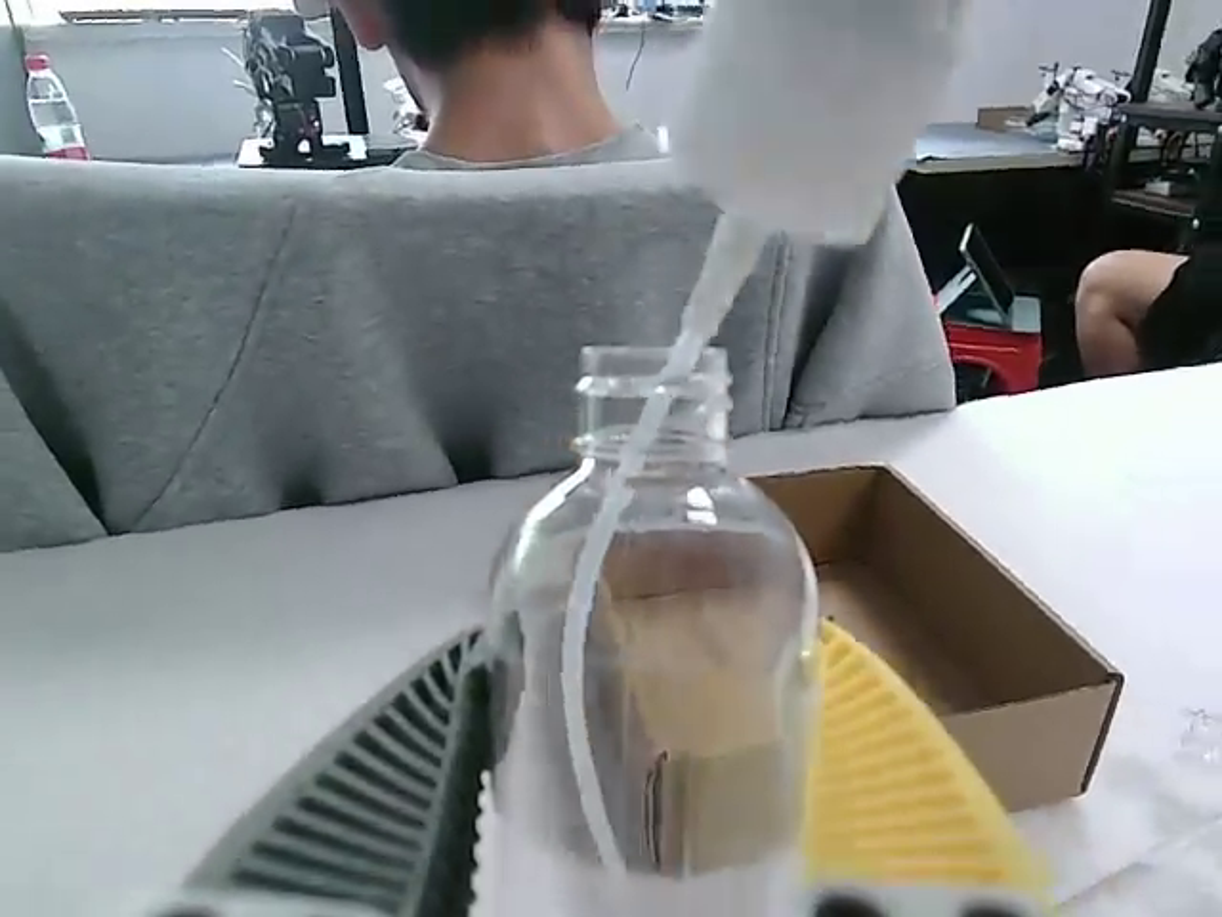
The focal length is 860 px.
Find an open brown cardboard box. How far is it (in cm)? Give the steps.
Position in the image: (955, 612)
Edges: (812, 472), (1095, 773)
Apparent size = sqrt((1095 - 812)^2 + (773 - 472)^2) = 413 px
Actual size: about 16.1 cm
Depth = focal length * actual size / apparent size = 860 * 16.1 / 413 = 33.5 cm
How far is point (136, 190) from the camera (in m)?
0.368
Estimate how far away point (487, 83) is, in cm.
46.8
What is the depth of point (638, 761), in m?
0.102
